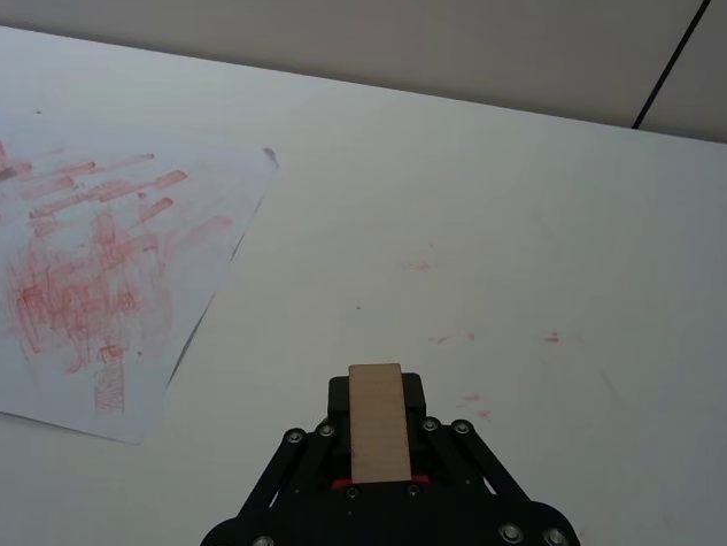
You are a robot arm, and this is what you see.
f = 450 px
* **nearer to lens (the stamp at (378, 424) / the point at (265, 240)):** the stamp at (378, 424)
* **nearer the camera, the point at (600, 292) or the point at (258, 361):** the point at (258, 361)
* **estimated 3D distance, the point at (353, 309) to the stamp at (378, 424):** 112 mm
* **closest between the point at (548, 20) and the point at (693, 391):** the point at (693, 391)
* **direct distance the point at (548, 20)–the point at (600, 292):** 229 mm
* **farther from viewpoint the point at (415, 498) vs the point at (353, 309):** the point at (353, 309)
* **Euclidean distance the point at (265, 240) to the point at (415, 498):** 200 mm
